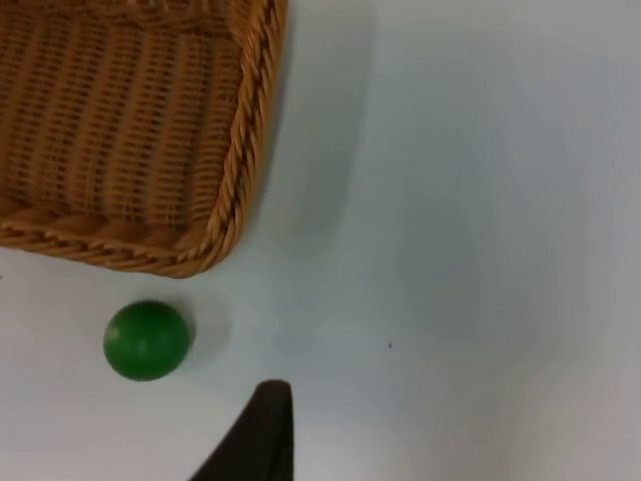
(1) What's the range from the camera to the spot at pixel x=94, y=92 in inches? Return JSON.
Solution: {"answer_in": 14.8}
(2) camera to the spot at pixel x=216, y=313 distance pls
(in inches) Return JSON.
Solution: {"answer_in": 14.1}
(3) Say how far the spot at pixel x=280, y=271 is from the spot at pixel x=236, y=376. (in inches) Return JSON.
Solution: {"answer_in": 2.6}
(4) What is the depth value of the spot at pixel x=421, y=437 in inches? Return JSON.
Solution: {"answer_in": 13.2}
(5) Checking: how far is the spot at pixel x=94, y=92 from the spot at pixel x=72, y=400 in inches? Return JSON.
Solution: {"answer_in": 7.2}
